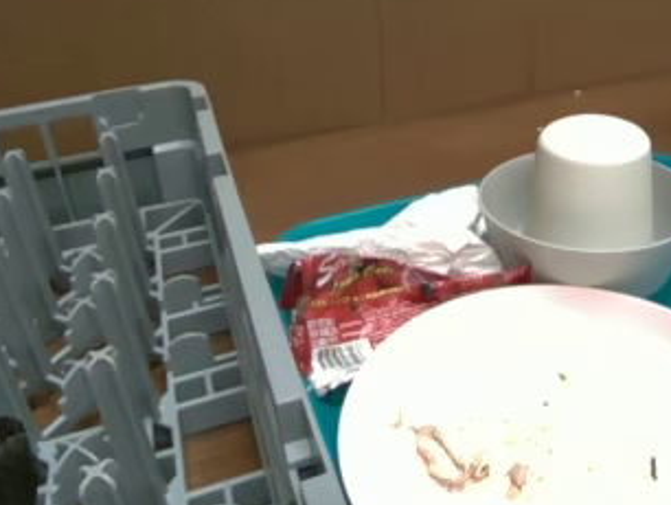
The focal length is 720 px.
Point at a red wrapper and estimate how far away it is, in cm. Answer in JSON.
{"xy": [349, 295], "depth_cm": 35.7}
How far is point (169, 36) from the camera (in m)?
0.564
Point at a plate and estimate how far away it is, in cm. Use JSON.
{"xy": [564, 378], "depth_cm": 32.6}
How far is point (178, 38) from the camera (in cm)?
56.7
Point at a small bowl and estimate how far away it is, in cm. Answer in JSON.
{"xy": [628, 271], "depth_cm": 35.4}
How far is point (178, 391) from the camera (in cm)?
33.6
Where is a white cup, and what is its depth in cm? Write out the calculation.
Position in the image: (588, 196)
Edges: (588, 115), (588, 247)
Span in pixels = 247 - 115 = 132 px
Actual span: about 7.1 cm
Depth = focal length * actual span / span in pixels = 720 * 7.1 / 132 = 38.7 cm
